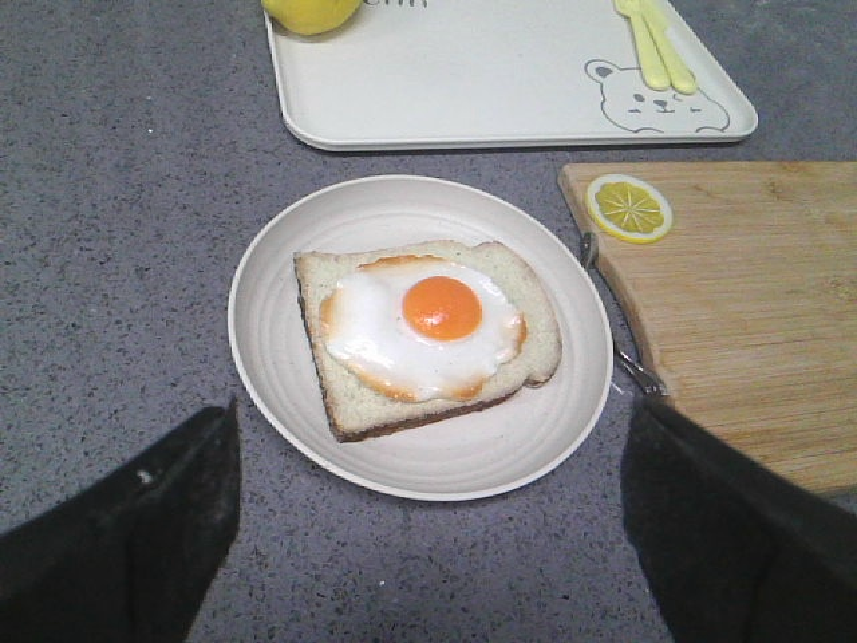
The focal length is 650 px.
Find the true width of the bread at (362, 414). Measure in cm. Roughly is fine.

Maybe 13 cm.

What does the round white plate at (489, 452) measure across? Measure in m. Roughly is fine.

My estimate is 0.20 m.

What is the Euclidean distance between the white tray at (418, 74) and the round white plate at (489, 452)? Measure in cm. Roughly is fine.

Straight line: 31 cm.

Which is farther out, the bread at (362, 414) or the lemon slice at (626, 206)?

The lemon slice.

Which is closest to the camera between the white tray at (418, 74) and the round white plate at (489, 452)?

The round white plate, I think.

